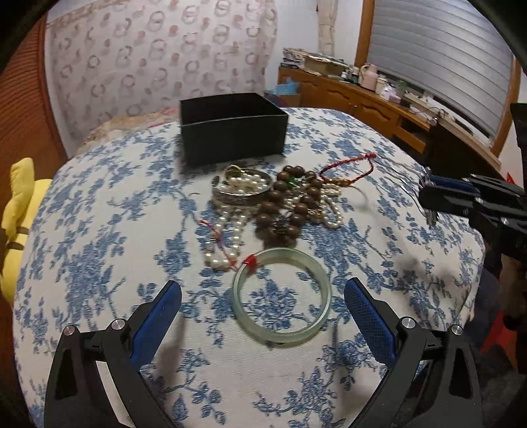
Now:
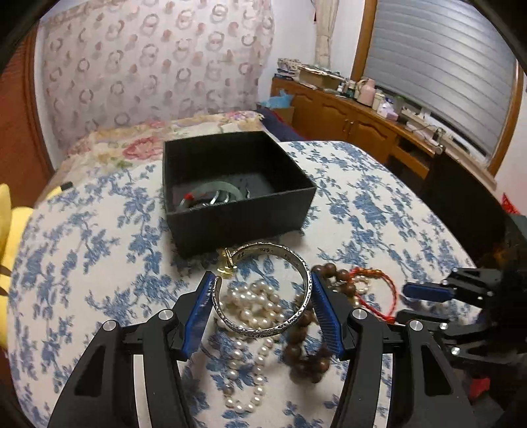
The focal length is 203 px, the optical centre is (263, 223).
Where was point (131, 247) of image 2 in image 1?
[150, 168]
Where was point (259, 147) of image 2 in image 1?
[252, 104]
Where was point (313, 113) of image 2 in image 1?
[318, 99]
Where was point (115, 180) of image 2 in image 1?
[138, 135]
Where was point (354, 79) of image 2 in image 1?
[357, 66]
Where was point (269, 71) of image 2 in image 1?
[275, 61]
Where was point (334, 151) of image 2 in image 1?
[322, 115]
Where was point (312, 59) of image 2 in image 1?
[316, 49]
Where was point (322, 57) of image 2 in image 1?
[326, 46]
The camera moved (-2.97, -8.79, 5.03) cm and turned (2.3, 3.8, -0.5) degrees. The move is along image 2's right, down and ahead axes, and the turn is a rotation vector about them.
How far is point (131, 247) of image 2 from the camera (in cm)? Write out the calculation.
Match in image 1: (150, 168)
Lens distortion: too large to triangulate
Depth ≈ 16.9 cm
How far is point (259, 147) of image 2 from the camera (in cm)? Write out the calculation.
Match in image 1: (252, 104)
Lens distortion: too large to triangulate
Depth ≈ 25.4 cm
